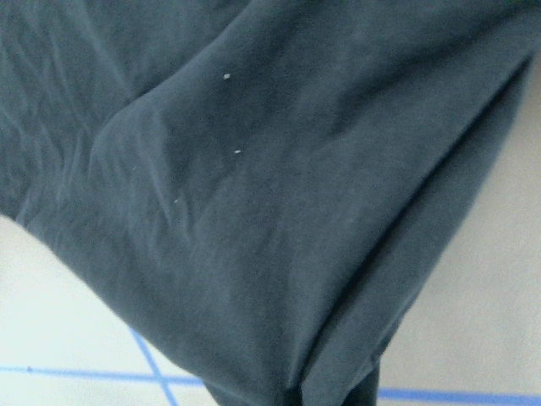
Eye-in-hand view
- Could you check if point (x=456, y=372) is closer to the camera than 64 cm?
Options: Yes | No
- Yes
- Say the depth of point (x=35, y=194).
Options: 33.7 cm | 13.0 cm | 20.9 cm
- 33.7 cm
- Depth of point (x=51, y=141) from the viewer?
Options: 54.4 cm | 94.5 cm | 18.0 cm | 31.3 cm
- 31.3 cm
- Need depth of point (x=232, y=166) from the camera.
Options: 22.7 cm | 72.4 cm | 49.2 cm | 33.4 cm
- 22.7 cm
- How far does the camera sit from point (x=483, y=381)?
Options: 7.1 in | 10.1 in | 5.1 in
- 10.1 in
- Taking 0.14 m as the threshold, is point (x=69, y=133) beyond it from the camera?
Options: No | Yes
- Yes
